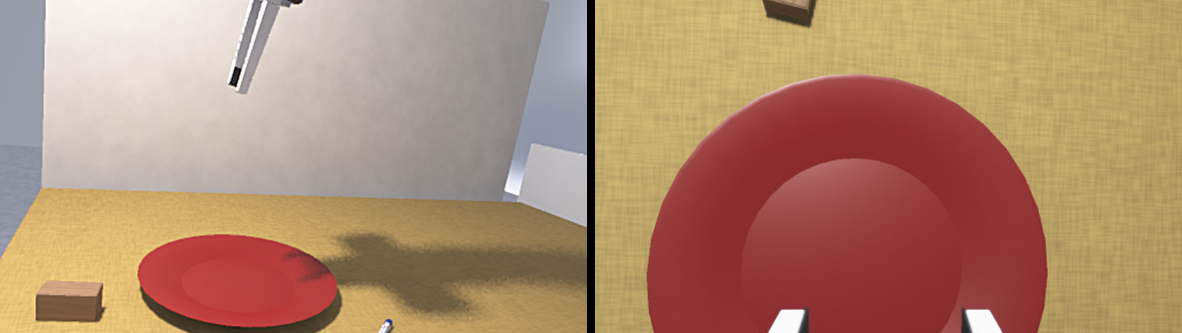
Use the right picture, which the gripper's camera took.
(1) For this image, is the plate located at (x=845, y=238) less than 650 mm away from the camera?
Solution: yes
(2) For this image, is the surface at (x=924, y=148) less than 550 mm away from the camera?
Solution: yes
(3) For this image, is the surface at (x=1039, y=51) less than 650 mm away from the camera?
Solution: yes
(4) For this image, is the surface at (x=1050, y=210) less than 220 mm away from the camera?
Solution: no
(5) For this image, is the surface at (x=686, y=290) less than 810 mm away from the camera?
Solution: yes
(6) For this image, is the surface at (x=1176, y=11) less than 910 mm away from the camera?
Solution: yes
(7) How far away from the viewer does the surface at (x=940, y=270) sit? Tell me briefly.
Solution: Depth: 389 mm.
